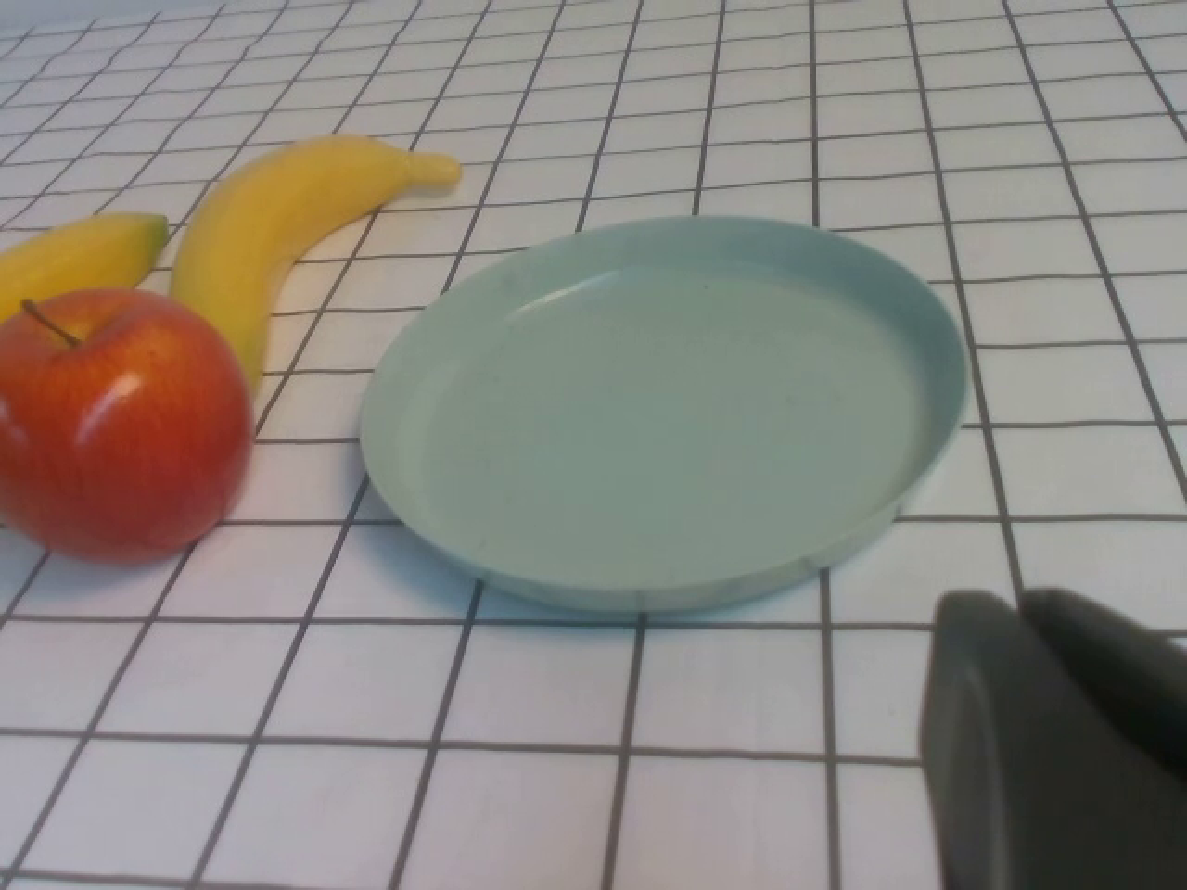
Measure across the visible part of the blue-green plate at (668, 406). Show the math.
True size: about 18.6 cm
Edge pixels: (359, 440), (966, 392)
Apparent size = sqrt((966 - 359)^2 + (440 - 392)^2) = 609 px
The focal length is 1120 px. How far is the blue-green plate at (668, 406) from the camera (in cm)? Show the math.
Depth = focal length * true size / apparent size = 1120 * 18.6 / 609 = 34.2 cm
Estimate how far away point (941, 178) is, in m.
0.465
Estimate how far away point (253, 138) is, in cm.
60.2
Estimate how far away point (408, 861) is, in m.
0.260
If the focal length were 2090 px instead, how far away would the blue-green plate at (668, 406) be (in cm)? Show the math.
Depth = focal length * true size / apparent size = 2090 * 18.6 / 609 = 63.8 cm
